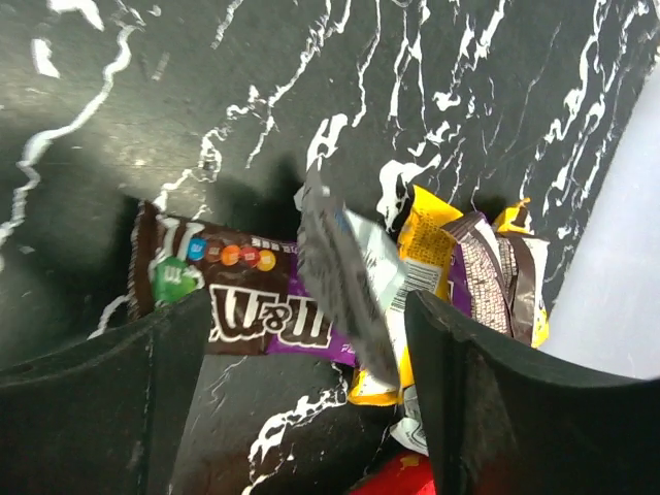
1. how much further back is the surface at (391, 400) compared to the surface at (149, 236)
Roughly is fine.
8 centimetres
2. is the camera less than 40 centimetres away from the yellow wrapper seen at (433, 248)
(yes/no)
yes
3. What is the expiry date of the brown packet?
The photo does not show that.
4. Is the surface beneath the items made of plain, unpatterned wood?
No, it has a marbled pattern.
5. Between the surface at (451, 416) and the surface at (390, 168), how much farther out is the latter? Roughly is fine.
12 centimetres
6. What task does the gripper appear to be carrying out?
Picking up wrapped snacks
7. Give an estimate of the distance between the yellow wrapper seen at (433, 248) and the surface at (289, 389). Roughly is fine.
11 centimetres
